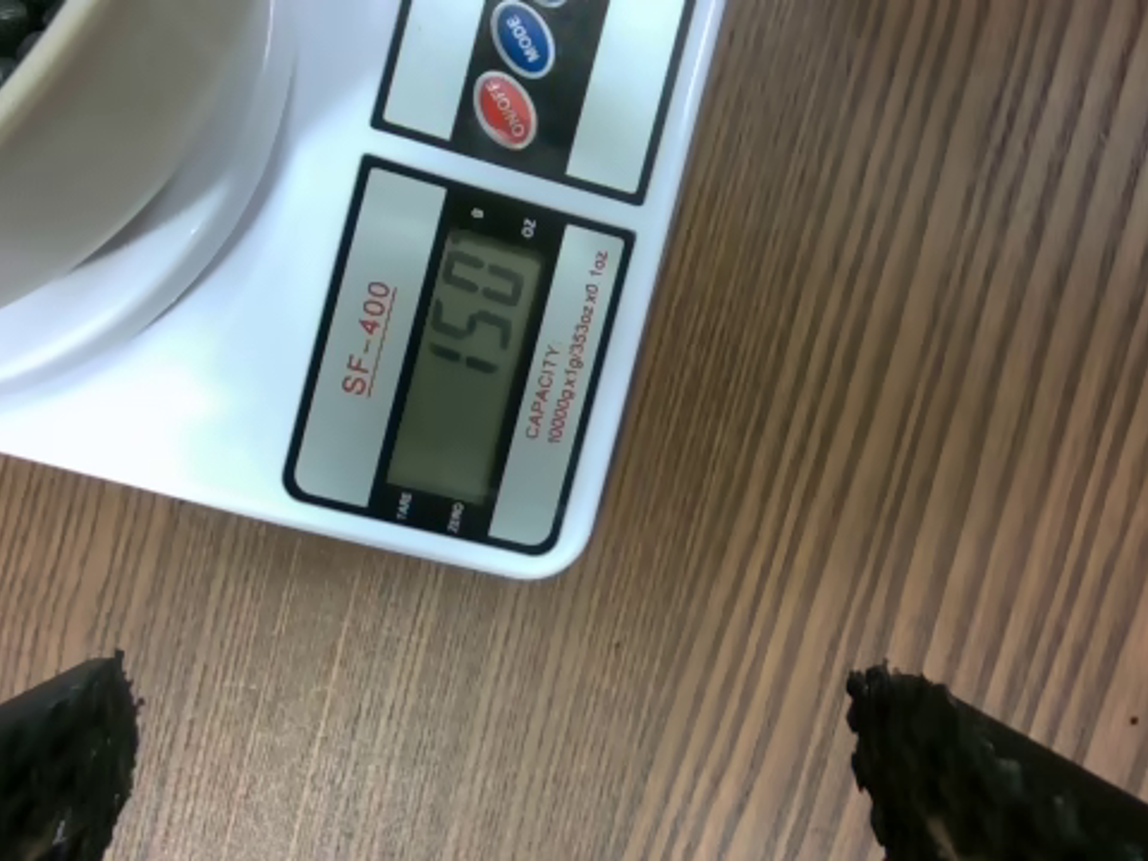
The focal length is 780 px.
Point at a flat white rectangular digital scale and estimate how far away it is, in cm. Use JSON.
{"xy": [226, 410], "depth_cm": 15.0}
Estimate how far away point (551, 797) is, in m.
0.175
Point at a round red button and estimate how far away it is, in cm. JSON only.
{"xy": [505, 108], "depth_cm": 15.1}
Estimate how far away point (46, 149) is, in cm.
7.5
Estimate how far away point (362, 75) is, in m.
0.148
